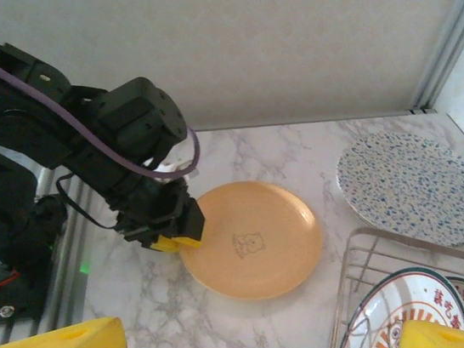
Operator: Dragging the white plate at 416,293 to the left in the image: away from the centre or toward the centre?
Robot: Toward the centre.
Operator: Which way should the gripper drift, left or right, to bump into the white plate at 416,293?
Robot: Right.
